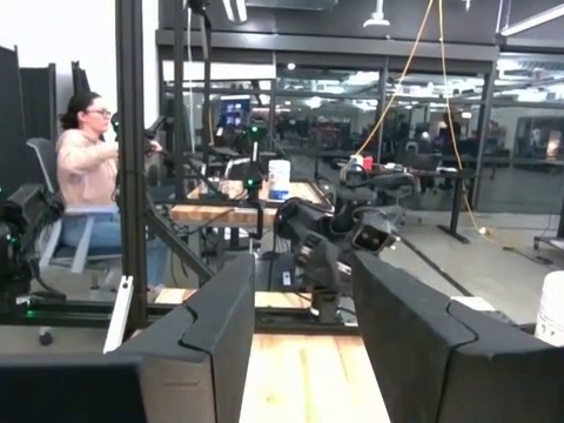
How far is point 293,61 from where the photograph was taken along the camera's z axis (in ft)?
14.78

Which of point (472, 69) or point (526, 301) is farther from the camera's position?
point (472, 69)

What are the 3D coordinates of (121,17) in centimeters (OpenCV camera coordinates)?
(-25.6, -31.0, 59.7)

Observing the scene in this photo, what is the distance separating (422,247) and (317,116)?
1924 mm

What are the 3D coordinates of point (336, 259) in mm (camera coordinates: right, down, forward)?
(79, 69, 558)

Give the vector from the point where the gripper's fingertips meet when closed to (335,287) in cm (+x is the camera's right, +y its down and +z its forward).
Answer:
(6.9, 9.3, 45.2)

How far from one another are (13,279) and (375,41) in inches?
178.24

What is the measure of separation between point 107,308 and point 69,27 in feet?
11.88

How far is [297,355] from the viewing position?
65.8 cm

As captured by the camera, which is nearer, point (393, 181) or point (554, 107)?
point (393, 181)

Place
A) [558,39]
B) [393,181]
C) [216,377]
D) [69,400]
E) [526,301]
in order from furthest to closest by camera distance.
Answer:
1. [558,39]
2. [526,301]
3. [393,181]
4. [216,377]
5. [69,400]

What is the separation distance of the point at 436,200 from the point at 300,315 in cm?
451.5

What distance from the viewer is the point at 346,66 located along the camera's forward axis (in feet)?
14.79

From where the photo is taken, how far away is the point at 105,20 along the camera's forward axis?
351.5 cm

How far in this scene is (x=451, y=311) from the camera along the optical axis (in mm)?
71

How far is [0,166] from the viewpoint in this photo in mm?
2800

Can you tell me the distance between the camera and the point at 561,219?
4.09 meters

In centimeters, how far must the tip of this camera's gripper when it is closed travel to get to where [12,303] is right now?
79.6

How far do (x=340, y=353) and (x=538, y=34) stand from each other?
5221 mm

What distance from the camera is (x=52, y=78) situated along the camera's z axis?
3.37 m

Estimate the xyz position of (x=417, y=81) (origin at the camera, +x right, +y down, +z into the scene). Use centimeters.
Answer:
(160.0, -153.4, 451.8)

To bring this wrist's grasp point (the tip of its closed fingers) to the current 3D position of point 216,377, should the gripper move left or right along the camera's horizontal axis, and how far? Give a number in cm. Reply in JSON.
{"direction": "left", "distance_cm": 1.9}

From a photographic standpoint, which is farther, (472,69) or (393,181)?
(472,69)

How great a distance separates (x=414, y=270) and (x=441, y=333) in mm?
3472

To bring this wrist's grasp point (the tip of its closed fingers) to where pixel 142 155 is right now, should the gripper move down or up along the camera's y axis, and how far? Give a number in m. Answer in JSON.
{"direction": "up", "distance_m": 0.113}

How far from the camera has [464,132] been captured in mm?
4630

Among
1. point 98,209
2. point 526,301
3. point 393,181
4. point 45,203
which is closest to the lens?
point 393,181
